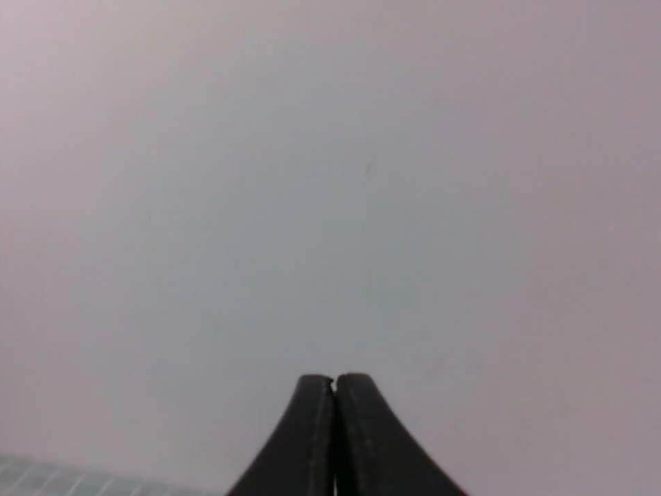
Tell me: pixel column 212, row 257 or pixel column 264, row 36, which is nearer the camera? Pixel column 264, row 36 is in front.
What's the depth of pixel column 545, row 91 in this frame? Depth: 20 in.
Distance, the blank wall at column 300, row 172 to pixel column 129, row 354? I'd say 12 in.
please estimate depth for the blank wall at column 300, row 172 Approximately 22 in.
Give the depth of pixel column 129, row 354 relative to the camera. Its depth is about 27 in.
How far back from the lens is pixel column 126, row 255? Maybe 26 in.
